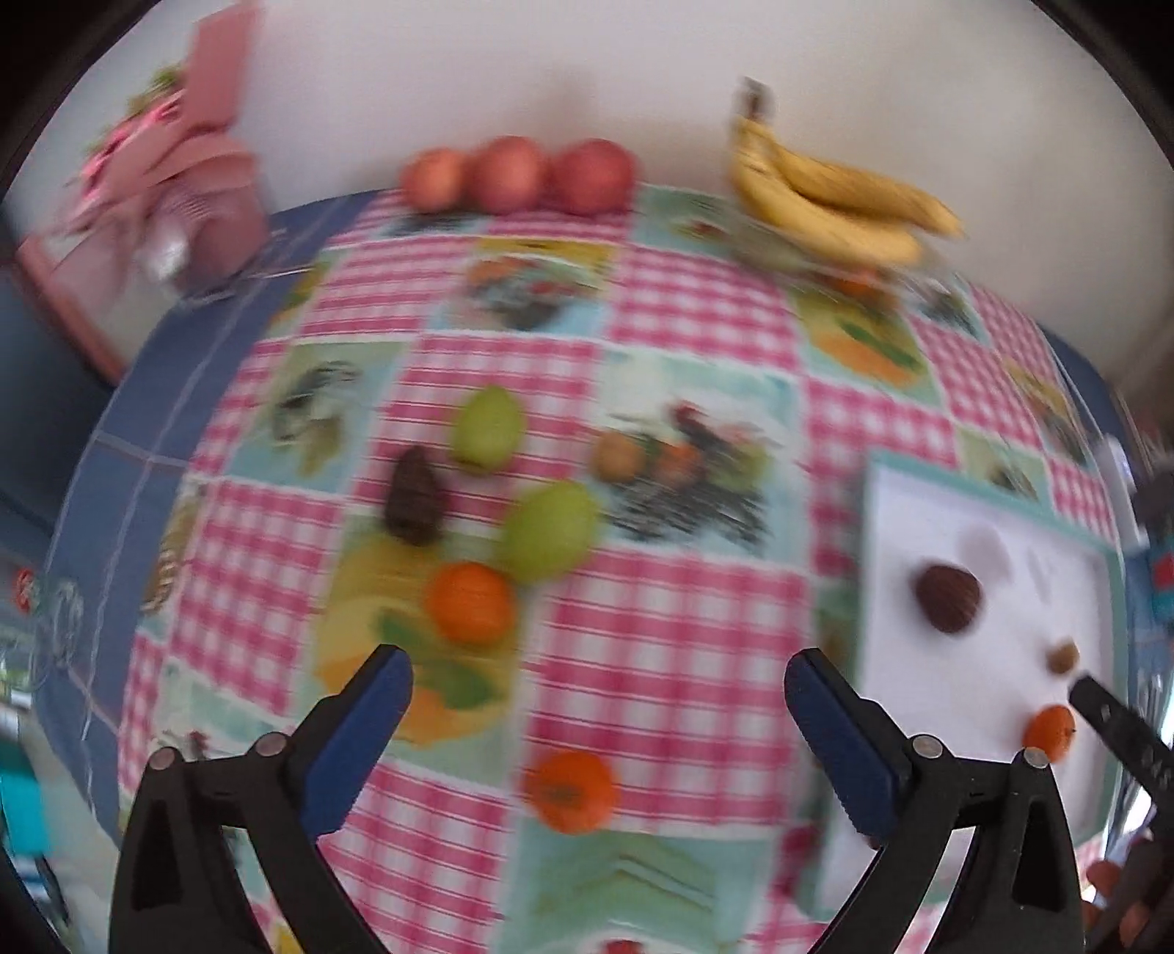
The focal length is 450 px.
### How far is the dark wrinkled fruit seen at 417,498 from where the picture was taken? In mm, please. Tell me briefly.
About 190 mm from the camera.

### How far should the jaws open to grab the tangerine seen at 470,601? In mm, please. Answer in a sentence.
My estimate is 39 mm.

